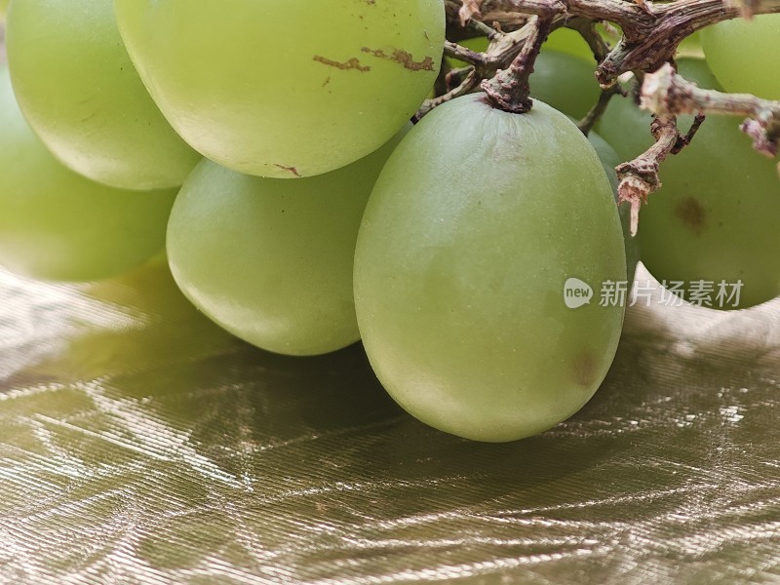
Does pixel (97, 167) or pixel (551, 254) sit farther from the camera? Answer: pixel (97, 167)
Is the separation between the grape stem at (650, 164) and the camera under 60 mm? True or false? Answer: false
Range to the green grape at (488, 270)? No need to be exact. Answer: 103 mm
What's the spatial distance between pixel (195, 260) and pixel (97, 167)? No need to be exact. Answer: 14 mm
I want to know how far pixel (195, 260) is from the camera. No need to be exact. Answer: 121 mm
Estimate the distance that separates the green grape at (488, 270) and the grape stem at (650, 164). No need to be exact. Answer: 14 mm
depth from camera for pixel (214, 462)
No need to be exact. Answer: 123 mm
